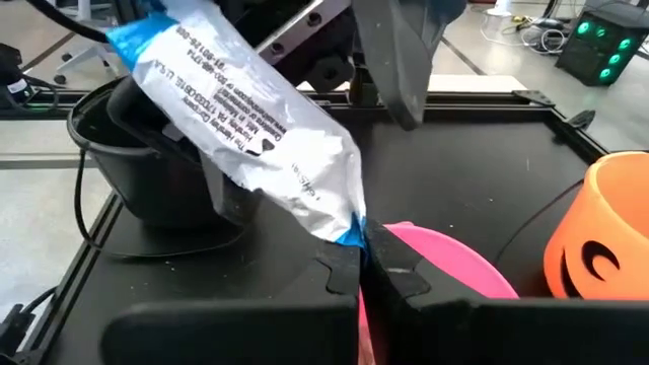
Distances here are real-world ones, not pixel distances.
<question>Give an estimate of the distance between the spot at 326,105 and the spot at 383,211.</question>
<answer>248 millimetres.</answer>
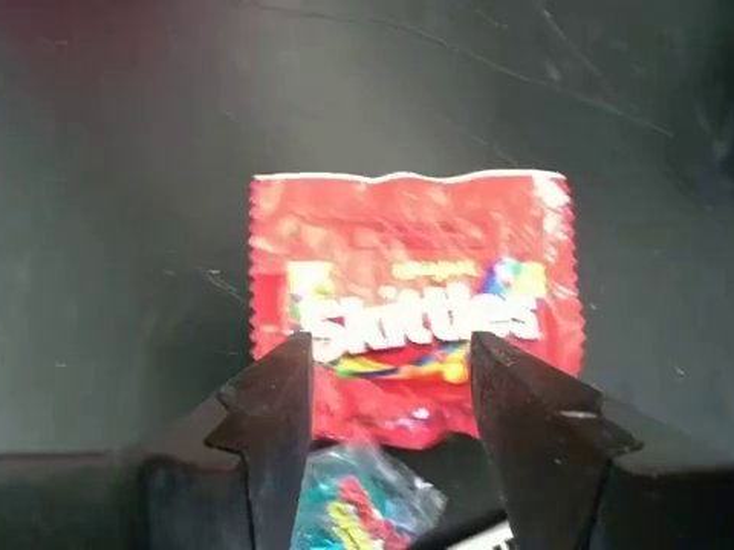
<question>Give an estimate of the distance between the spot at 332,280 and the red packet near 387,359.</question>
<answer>24 millimetres.</answer>
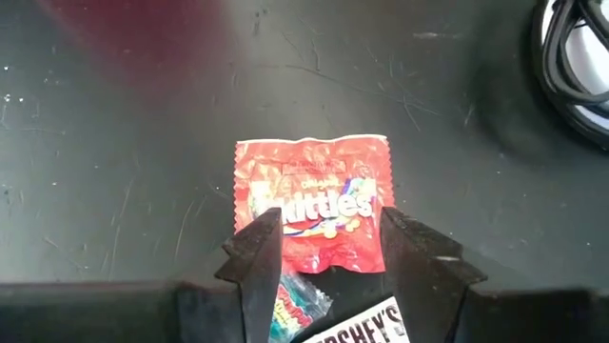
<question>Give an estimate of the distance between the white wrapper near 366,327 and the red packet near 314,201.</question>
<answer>69 millimetres.</answer>
